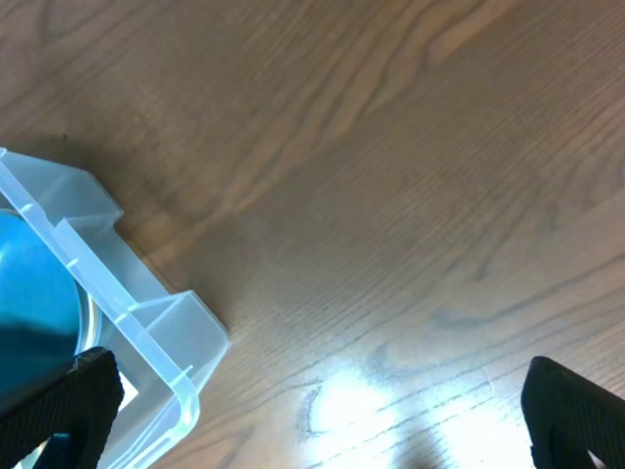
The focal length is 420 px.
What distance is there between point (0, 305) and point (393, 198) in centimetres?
39.3

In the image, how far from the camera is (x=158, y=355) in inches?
11.41

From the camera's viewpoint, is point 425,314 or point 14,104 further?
point 14,104

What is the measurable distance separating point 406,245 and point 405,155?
0.262ft

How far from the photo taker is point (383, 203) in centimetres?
38.0

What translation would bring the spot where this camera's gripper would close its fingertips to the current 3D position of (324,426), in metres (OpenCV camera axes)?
(0.012, 0.151, 0.313)

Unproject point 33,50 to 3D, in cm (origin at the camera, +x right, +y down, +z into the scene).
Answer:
(-28.0, -18.5, 42.0)

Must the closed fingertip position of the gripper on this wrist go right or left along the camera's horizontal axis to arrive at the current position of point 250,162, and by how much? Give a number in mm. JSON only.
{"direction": "left", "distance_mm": 58}

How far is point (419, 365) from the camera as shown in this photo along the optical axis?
38.7cm

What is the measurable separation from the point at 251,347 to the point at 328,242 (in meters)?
0.128

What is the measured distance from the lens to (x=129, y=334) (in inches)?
11.49

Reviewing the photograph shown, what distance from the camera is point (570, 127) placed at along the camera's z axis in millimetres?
349

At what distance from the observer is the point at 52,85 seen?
0.421 metres

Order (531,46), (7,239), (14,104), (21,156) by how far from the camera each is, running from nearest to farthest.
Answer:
(21,156) < (531,46) < (7,239) < (14,104)

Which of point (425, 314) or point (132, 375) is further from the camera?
point (132, 375)

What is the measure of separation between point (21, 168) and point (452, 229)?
34.6cm

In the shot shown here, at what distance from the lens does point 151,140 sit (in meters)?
0.409

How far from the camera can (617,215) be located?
1.147 ft

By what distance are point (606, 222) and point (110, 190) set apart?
0.456 m

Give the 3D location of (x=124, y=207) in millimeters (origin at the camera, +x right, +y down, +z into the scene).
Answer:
(-187, -27, 421)

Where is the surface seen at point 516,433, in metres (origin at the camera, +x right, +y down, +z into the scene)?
(0.184, 0.180, 0.379)

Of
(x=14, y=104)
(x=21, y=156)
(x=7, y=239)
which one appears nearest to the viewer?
(x=21, y=156)

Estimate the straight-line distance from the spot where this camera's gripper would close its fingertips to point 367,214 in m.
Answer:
0.297

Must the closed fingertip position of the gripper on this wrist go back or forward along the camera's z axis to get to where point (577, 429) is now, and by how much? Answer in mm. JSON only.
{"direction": "back", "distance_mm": 21}

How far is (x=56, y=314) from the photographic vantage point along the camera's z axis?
412 millimetres

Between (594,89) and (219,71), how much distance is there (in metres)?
0.325

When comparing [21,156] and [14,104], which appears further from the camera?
[14,104]
